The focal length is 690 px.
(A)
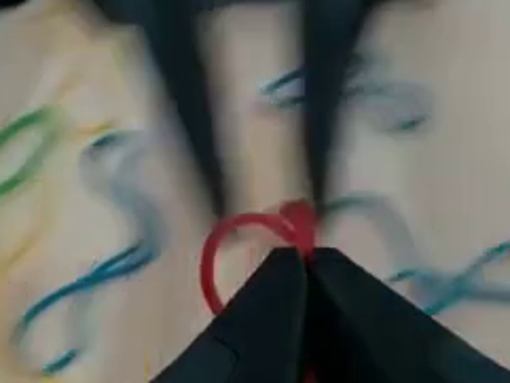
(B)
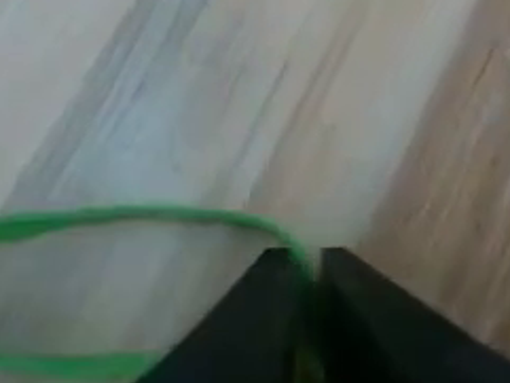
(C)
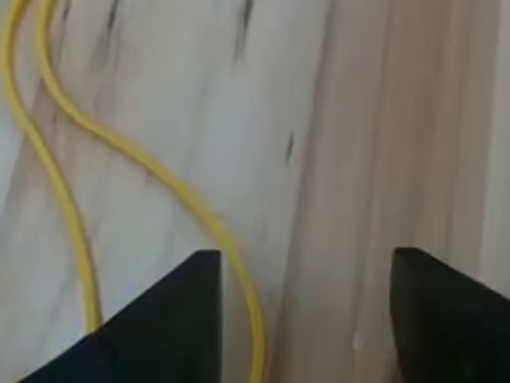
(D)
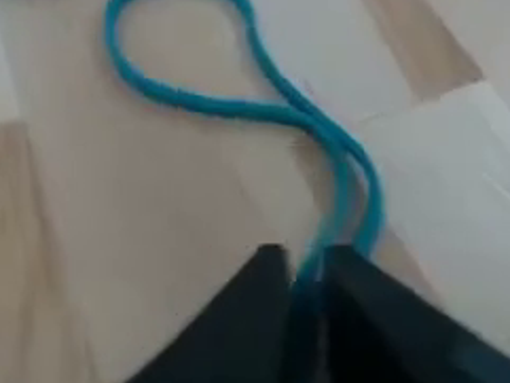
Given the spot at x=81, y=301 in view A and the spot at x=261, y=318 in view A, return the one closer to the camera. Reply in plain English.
The spot at x=261, y=318 in view A sits closer.
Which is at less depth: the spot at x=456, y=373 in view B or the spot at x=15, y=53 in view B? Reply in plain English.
That would be the spot at x=456, y=373 in view B.
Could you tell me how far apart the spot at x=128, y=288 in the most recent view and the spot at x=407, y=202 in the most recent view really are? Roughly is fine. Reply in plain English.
Estimated: 5 cm.
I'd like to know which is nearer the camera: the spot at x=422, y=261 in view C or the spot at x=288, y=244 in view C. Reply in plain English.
The closer one is the spot at x=422, y=261 in view C.
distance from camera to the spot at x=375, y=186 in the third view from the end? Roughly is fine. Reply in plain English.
It's roughly 11 cm from the lens.
